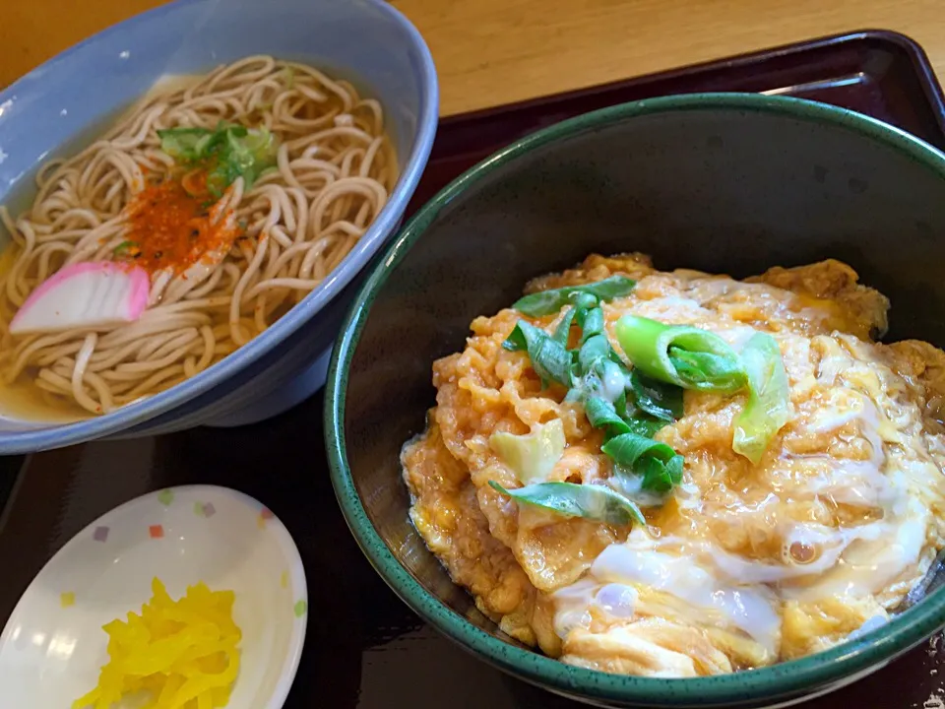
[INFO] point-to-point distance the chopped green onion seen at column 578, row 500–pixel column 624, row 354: 1.6 inches
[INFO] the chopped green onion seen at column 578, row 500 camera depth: 10.5 inches
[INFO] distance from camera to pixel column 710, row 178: 12.8 inches
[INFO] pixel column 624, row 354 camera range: 11.4 inches
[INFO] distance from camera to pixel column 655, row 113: 12.3 inches
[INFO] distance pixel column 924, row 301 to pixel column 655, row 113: 3.2 inches
